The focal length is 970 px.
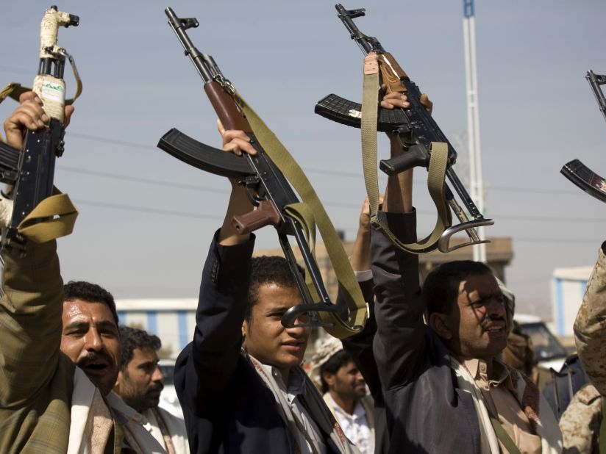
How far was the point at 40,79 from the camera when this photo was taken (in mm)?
3249

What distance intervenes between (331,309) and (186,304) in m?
25.3

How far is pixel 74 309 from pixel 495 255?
2884 cm

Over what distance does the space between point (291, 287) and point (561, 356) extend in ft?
35.4

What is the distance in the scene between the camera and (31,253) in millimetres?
2982

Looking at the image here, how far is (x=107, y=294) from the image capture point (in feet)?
13.8

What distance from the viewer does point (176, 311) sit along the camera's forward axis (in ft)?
90.7

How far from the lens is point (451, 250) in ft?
13.5

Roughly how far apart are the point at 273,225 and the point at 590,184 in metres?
1.82

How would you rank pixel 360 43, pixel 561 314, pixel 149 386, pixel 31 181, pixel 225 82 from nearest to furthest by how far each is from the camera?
pixel 31 181
pixel 225 82
pixel 360 43
pixel 149 386
pixel 561 314

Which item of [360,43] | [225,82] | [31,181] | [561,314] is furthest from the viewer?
[561,314]

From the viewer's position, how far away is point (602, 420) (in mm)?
5543

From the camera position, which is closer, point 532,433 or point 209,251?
point 209,251

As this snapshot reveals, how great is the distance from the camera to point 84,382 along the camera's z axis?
3.53 meters

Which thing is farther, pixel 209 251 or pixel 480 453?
pixel 480 453

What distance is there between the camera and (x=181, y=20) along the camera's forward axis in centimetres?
407

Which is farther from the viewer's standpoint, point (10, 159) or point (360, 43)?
point (360, 43)

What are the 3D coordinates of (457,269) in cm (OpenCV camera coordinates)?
(71, 20, 455)

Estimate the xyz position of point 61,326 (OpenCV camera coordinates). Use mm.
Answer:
(-796, 329, 3177)

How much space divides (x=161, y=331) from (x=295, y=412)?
23.9m

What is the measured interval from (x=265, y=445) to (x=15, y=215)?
1270 mm

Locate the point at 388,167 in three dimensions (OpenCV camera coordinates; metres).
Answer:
(0.35, -0.24, 3.98)

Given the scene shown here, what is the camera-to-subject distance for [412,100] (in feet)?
14.2
